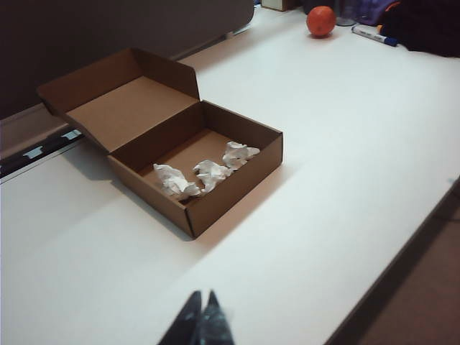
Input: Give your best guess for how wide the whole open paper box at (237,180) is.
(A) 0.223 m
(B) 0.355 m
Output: A
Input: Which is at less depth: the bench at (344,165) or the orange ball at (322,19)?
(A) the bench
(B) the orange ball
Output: A
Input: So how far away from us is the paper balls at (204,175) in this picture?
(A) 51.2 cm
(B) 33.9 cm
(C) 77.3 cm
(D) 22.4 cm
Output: A
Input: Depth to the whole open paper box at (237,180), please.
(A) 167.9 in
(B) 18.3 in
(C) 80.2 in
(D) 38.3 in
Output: B
